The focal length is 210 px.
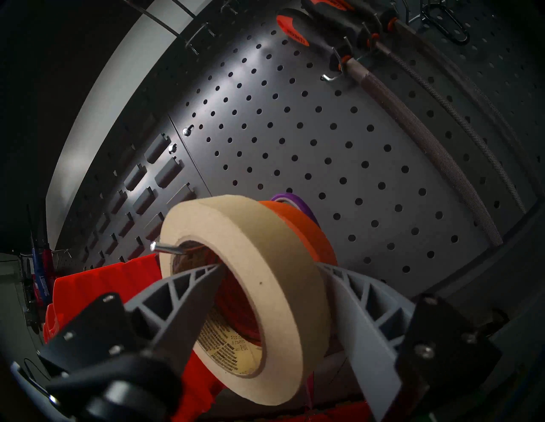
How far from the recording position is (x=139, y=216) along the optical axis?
1.100ft

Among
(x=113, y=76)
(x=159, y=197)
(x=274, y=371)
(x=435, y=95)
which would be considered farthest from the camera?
(x=113, y=76)

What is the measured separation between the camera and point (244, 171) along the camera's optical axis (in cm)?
24.9

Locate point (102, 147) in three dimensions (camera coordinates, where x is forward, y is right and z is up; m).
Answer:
(0.397, -0.360, 0.133)

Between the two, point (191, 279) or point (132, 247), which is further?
point (132, 247)

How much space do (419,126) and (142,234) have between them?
396 millimetres

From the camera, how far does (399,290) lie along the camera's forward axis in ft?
0.586

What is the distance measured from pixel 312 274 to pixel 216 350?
88 millimetres

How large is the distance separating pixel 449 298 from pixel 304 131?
217mm

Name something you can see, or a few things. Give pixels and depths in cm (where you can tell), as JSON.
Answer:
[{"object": "purple scissors handle", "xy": [291, 198]}, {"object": "dark grey pegboard", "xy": [295, 142], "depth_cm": 22.2}, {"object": "cream tape roll", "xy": [283, 310], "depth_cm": 6.9}, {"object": "orange tape roll", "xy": [306, 230]}]

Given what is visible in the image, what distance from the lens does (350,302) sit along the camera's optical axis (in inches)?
2.99

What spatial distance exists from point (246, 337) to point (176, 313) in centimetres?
7.2

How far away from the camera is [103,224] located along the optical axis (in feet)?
1.258

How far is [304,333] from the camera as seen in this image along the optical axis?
0.228 ft

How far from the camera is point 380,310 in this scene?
0.076 m

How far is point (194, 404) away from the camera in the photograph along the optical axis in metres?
0.127

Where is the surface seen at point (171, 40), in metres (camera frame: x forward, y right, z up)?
(0.474, -0.261, 0.452)

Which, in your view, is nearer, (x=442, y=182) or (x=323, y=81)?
(x=442, y=182)
